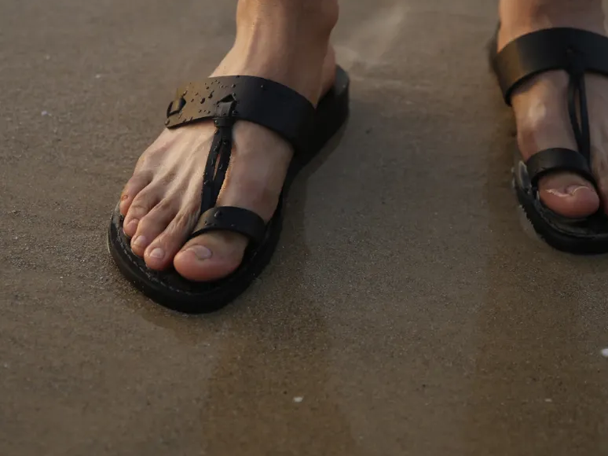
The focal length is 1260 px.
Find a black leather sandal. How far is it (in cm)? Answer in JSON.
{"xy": [233, 219], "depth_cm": 83.3}
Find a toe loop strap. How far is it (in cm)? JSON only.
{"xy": [232, 222], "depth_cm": 83.1}
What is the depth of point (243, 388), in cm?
78.2
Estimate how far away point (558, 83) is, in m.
0.926
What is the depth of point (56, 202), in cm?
88.6
